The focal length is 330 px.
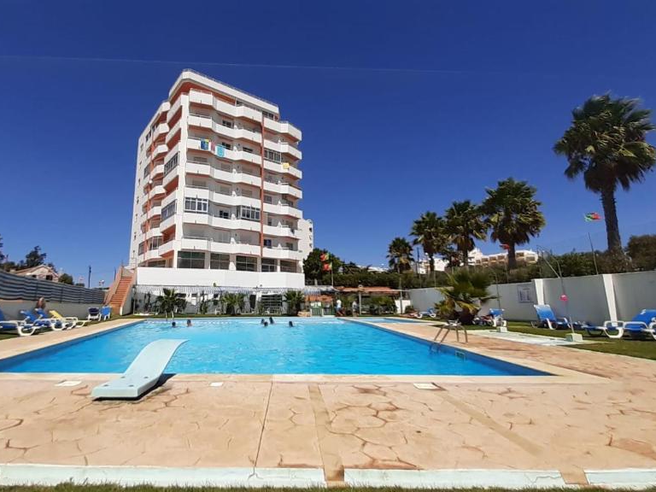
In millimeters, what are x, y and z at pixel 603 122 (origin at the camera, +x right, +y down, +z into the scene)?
(16803, -7681, 22846)

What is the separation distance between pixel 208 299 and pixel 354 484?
1128 inches

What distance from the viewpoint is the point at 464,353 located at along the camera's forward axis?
9320mm

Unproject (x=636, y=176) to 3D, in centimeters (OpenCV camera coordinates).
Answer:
(1786, -411, 2188)

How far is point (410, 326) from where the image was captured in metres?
16.9

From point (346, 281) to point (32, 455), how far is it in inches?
2400

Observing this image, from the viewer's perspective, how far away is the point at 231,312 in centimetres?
2722

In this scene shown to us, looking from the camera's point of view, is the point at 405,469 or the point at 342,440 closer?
the point at 405,469

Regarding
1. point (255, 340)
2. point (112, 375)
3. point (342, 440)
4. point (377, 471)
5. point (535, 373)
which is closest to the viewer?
point (377, 471)

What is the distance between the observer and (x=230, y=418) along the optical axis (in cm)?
344

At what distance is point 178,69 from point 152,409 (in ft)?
138

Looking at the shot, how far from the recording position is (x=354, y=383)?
5181 millimetres

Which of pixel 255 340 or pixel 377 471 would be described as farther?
pixel 255 340

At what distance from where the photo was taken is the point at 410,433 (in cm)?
331

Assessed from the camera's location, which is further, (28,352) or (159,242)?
(159,242)

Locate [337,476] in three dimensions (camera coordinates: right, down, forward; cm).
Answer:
(5, 166, 243)

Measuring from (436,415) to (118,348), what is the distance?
1126 cm

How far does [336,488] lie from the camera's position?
228cm

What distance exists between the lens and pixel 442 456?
284 cm

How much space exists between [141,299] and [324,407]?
29.0 metres

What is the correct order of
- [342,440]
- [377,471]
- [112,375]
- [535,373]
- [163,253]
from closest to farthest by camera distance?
[377,471] → [342,440] → [112,375] → [535,373] → [163,253]

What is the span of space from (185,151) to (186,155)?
0.45 metres

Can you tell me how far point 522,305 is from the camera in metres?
21.8
